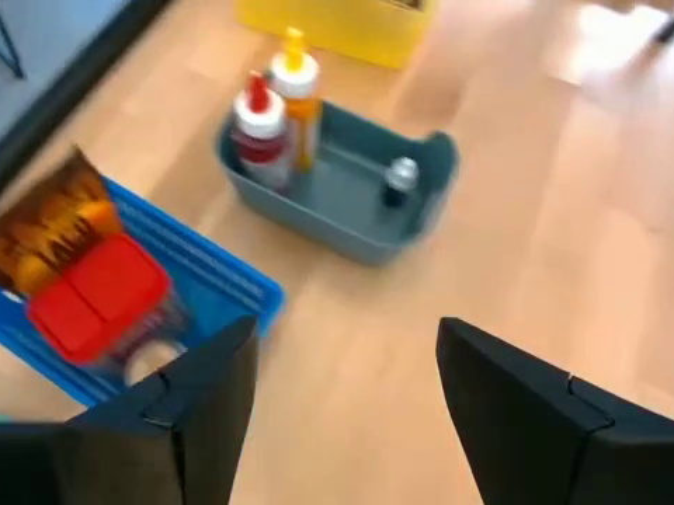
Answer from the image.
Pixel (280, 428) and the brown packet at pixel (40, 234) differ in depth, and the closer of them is the brown packet at pixel (40, 234).
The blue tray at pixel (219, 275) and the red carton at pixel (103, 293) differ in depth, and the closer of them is the red carton.
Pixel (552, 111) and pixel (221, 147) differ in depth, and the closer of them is pixel (221, 147).
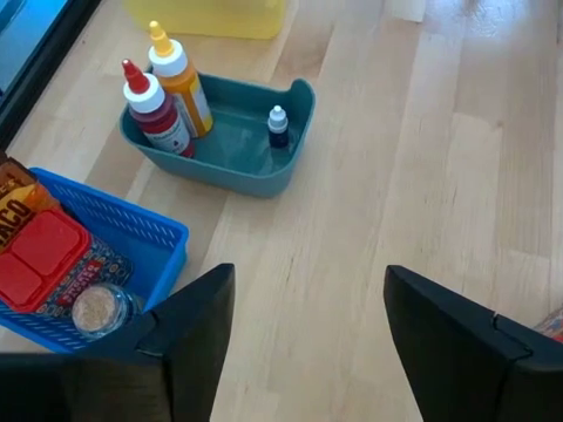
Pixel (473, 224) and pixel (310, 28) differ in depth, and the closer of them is pixel (473, 224).
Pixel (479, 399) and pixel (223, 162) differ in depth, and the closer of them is pixel (479, 399).
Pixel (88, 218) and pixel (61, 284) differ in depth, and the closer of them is pixel (61, 284).
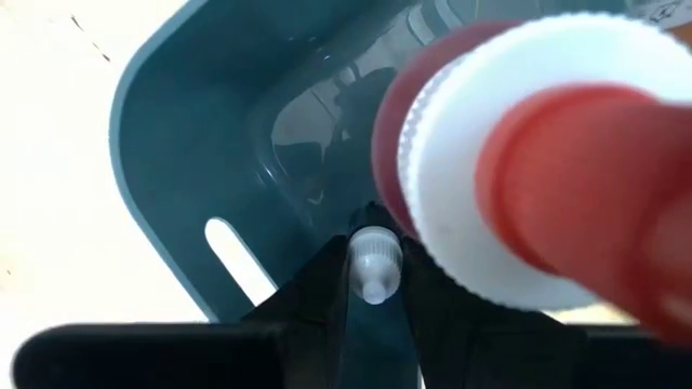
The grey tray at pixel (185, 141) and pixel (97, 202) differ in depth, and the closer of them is the grey tray at pixel (185, 141).
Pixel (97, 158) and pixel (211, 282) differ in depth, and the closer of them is pixel (211, 282).
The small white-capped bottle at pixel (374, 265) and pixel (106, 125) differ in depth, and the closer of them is the small white-capped bottle at pixel (374, 265).
